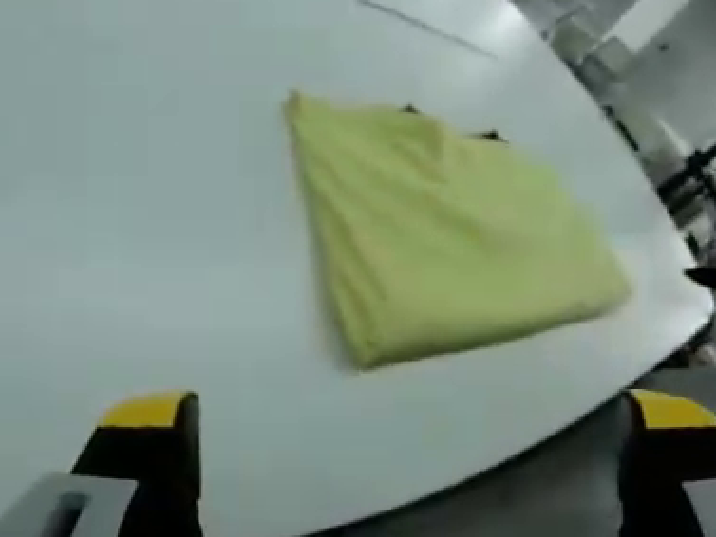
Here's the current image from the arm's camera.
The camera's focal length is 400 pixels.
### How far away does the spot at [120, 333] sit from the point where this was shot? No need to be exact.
168 mm

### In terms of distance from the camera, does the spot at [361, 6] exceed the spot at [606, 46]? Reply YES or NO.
NO

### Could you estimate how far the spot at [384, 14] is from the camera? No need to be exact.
495 mm

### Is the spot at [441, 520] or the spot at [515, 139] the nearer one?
The spot at [441, 520]

